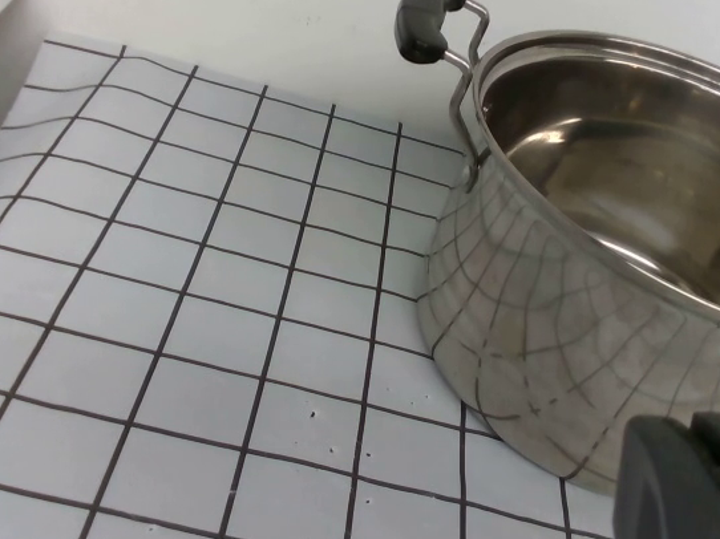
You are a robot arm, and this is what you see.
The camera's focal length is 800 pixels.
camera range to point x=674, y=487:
0.089 meters
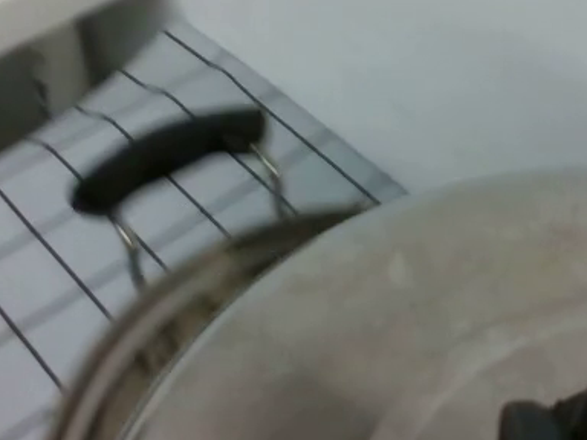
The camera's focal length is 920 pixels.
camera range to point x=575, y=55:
0.356 meters
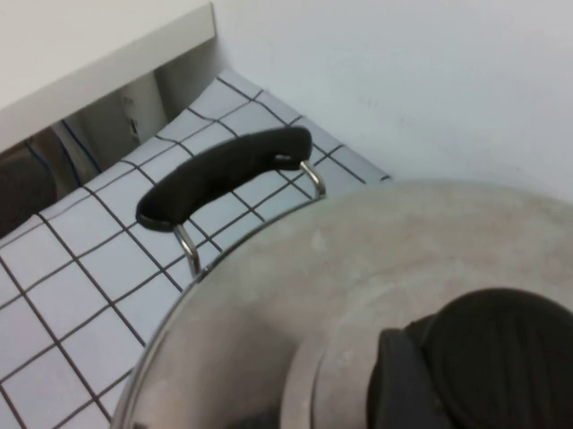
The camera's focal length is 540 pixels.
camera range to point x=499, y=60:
0.265 meters
